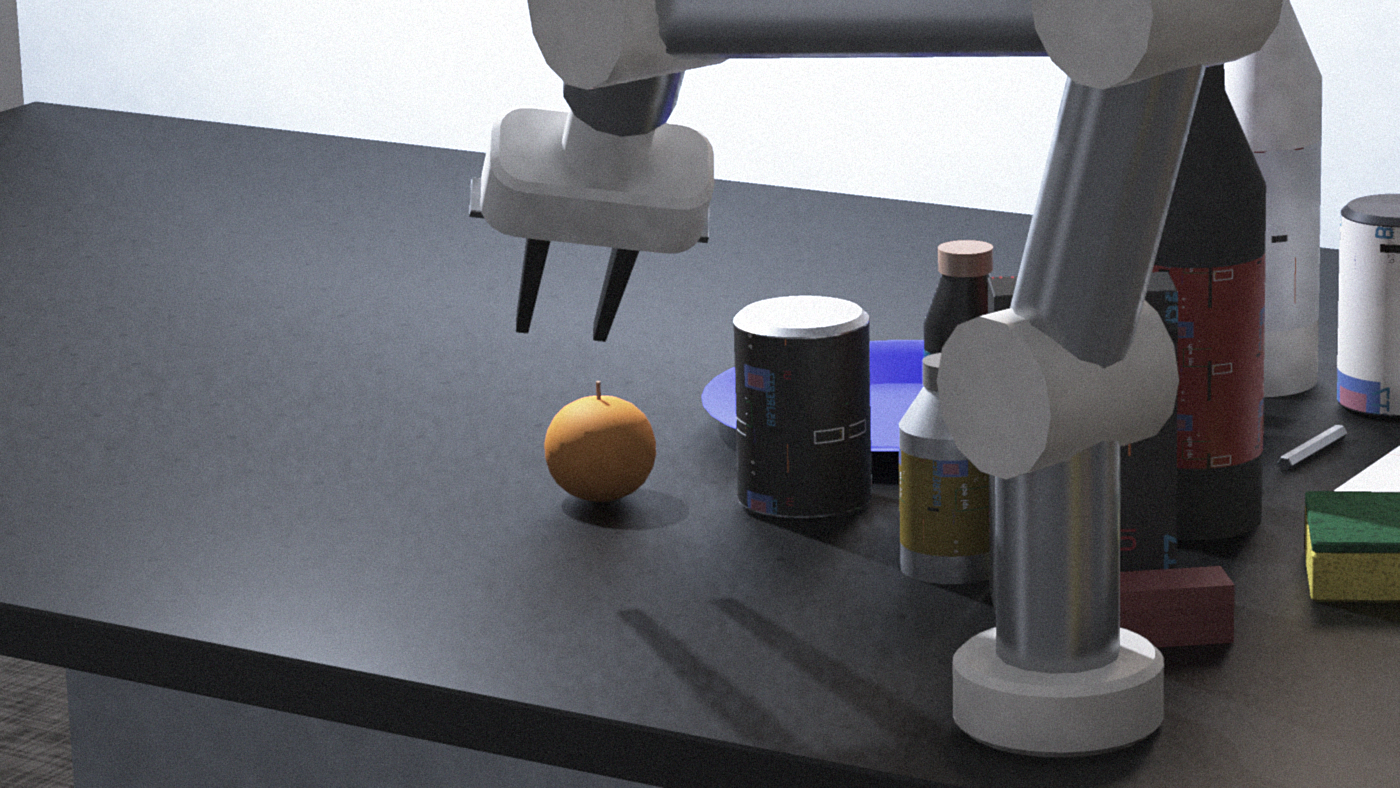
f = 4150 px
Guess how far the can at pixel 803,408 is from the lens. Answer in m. approx. 2.2 meters
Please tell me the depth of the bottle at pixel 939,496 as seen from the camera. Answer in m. approx. 2.1 meters
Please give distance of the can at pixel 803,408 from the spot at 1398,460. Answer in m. approx. 0.3 meters
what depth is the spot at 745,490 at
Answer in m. approx. 2.3 meters
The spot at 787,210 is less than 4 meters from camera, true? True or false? true
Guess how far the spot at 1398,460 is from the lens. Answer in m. approx. 2.3 meters
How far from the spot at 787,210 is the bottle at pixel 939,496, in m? approx. 0.8 meters
